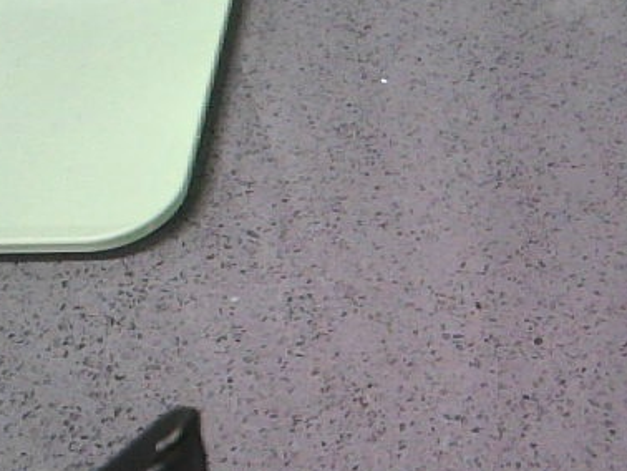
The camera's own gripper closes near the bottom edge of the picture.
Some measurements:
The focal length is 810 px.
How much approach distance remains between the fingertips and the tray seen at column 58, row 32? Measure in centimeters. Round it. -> Roughly 34 centimeters.
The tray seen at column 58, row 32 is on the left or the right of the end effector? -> left
